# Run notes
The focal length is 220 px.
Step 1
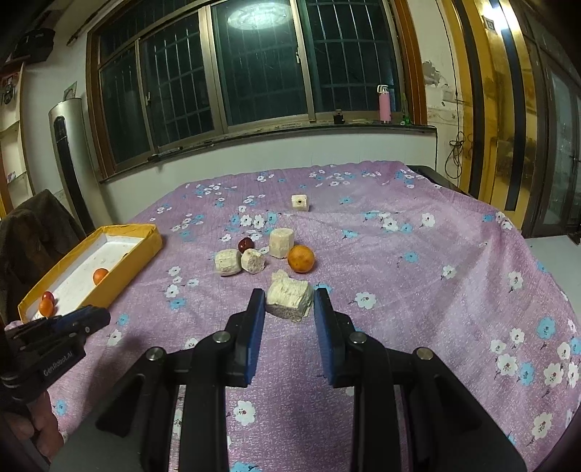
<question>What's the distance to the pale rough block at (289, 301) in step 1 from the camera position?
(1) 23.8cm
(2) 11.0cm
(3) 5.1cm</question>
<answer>2</answer>
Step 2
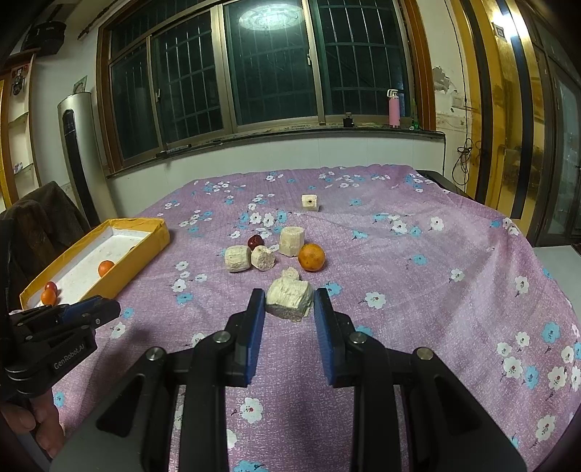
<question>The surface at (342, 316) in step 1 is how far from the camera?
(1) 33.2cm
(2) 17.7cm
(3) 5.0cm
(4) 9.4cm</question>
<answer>4</answer>
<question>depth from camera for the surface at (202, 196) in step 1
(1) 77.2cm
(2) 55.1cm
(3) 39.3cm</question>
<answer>2</answer>
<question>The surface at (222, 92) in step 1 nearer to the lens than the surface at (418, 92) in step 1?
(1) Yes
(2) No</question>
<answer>2</answer>
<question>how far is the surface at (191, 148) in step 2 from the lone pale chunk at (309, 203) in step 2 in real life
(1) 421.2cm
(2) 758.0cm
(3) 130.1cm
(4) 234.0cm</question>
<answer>3</answer>
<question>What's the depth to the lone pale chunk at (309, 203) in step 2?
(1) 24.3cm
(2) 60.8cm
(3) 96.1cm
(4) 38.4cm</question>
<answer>4</answer>
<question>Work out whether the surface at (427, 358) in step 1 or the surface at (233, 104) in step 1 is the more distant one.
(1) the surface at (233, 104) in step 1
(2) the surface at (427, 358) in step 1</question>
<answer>1</answer>
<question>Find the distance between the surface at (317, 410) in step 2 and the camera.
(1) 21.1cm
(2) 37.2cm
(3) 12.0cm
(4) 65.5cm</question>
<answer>3</answer>
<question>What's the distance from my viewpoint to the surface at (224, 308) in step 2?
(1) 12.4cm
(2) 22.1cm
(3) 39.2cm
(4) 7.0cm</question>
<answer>2</answer>
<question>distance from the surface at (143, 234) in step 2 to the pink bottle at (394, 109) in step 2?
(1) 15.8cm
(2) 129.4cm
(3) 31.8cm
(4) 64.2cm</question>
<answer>2</answer>
